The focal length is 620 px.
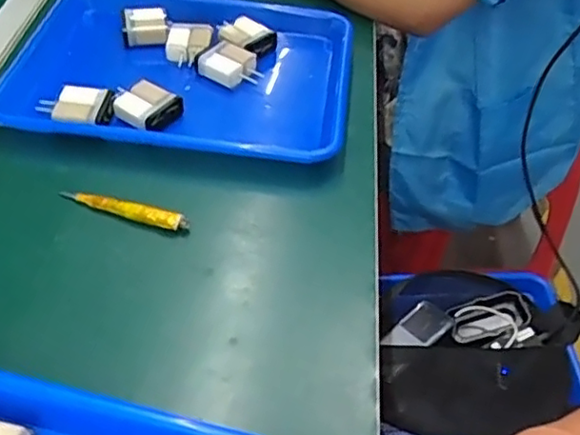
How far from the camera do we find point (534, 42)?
0.819m

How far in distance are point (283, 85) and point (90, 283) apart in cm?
30.0

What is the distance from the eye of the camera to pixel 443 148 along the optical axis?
0.957m

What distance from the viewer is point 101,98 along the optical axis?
0.603 meters

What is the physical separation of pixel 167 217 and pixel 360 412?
22.7cm

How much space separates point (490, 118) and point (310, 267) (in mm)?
519

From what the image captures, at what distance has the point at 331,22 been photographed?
71.5 centimetres

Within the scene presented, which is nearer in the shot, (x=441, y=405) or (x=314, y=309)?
(x=314, y=309)

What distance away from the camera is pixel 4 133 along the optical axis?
1.907ft

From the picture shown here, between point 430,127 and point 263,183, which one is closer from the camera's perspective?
point 263,183

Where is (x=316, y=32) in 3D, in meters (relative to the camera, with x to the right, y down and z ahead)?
(0.031, -0.215, 0.721)

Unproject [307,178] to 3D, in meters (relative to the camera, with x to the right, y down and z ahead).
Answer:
(0.016, -0.037, 0.582)

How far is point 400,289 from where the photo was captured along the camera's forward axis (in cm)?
86.8

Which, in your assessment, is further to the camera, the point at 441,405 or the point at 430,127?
the point at 430,127

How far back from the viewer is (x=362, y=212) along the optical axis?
563mm

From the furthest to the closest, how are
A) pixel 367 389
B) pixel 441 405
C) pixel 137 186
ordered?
pixel 441 405 → pixel 137 186 → pixel 367 389

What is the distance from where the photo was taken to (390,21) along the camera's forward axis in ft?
2.616

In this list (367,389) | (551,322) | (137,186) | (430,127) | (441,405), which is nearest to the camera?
(367,389)

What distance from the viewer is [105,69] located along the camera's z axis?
2.188 feet

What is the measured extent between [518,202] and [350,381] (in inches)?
26.81

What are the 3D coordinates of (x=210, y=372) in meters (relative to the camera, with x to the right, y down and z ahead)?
(-0.057, 0.111, 0.452)

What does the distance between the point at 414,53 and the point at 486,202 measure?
0.924ft

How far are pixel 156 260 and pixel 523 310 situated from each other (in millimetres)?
540
